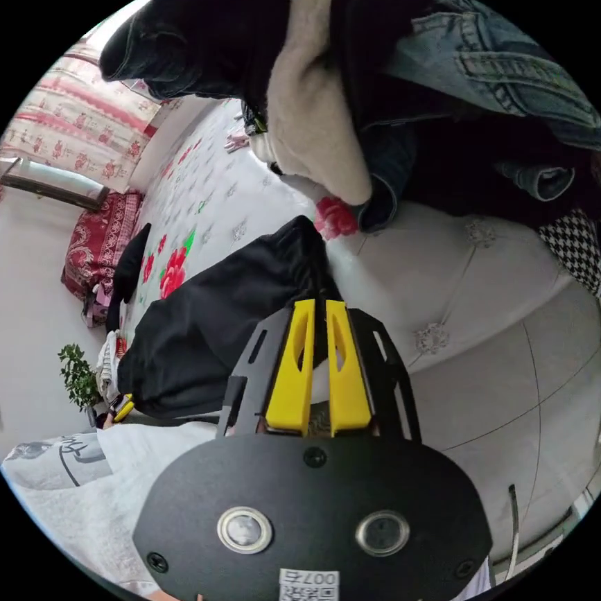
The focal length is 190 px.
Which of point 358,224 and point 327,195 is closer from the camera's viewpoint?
point 358,224

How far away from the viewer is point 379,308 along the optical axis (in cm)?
19.3

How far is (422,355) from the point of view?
17.1 centimetres

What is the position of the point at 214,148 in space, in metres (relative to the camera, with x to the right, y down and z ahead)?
(-0.333, -0.584, 0.580)

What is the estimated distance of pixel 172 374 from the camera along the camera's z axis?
0.36 meters

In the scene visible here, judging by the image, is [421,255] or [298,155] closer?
[298,155]

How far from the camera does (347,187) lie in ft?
0.54

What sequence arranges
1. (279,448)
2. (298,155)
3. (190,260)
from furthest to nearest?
(190,260)
(298,155)
(279,448)

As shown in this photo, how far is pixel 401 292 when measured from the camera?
18.3cm

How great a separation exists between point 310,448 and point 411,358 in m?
0.17

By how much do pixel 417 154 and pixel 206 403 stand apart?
1.607 ft

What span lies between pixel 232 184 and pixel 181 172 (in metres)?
0.69

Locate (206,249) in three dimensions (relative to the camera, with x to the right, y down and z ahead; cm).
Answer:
(-20.5, -11.1, 39.3)

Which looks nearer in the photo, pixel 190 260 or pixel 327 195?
pixel 327 195

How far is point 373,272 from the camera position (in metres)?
0.20

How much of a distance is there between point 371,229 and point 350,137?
0.11 m

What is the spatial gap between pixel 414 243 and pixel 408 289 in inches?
1.98

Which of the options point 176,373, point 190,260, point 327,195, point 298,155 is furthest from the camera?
point 190,260

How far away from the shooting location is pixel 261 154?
0.940 feet

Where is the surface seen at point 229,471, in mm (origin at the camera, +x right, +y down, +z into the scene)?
(-20, 46, 39)

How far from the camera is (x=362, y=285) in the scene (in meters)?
0.21

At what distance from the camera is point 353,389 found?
0.07 meters

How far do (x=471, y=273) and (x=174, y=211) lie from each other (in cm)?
88.9
